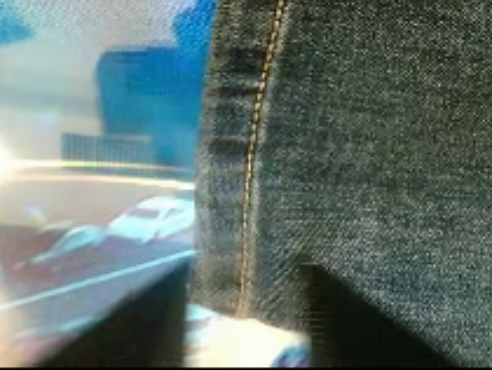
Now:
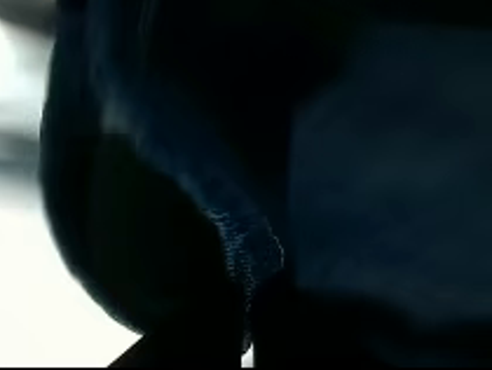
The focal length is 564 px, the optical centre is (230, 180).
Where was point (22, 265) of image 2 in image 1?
out of view
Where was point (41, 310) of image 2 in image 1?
out of view
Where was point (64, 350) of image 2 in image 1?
out of view
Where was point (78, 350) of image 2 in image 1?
out of view
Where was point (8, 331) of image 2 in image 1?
out of view
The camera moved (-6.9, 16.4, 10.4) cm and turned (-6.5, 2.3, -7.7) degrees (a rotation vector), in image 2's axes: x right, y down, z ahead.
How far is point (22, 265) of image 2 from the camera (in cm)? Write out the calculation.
Match in image 1: out of view, so can't triangulate
Depth by eye ~ 26.5 cm
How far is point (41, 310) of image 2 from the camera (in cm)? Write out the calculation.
Match in image 1: out of view, so can't triangulate
Depth by eye ~ 28.3 cm
